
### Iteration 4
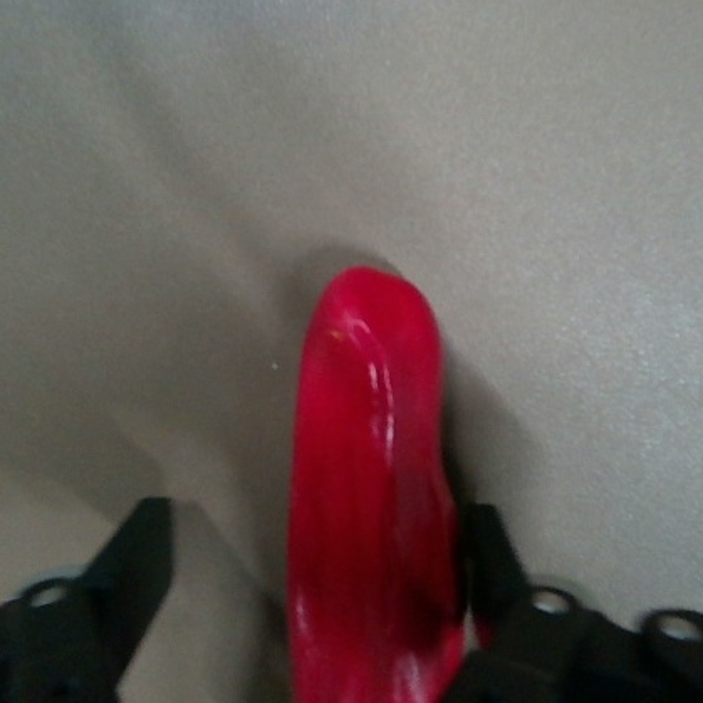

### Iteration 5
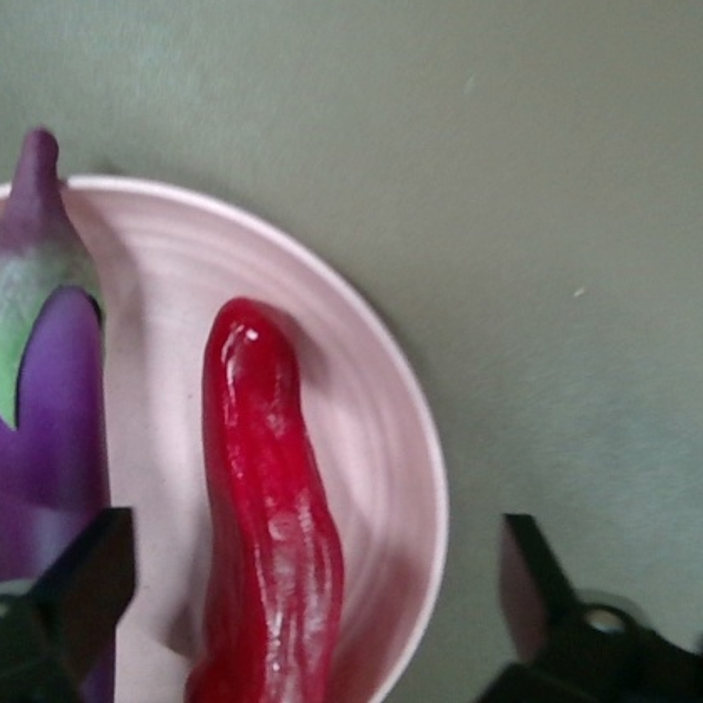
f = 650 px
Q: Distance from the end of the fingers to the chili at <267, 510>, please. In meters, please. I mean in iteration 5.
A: approximately 0.020 m
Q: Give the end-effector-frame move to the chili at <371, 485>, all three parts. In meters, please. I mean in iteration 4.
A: 0.013 m to the right; 0.033 m up; 0.040 m back
